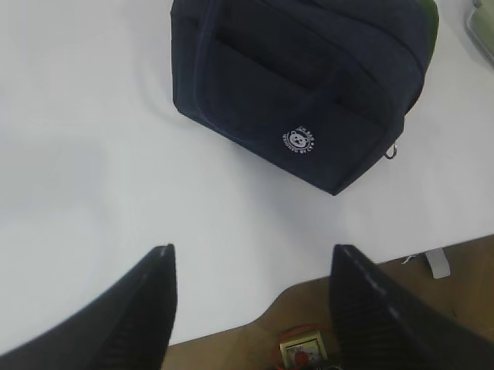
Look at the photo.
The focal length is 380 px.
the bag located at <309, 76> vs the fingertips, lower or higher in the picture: higher
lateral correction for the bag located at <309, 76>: right
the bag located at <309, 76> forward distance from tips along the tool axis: 0.236 m
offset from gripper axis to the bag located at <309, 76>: 0.050 m to the right; 0.035 m up
